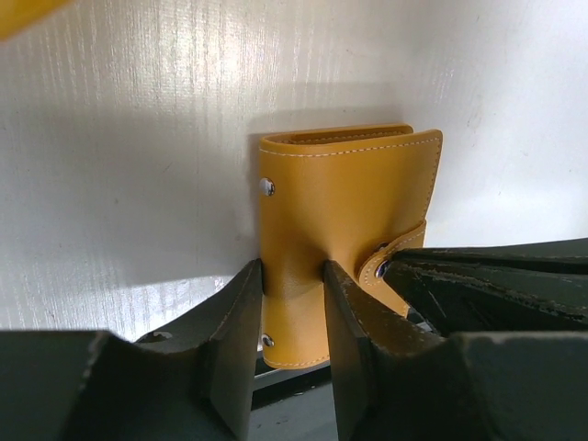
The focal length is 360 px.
the spot at pixel x=146, y=91 camera distance = 4.1 in
more remote of the spot at pixel x=525, y=128 and the spot at pixel x=155, y=315 = the spot at pixel x=525, y=128
the spot at pixel x=349, y=216 z distance from camera = 5.4 in
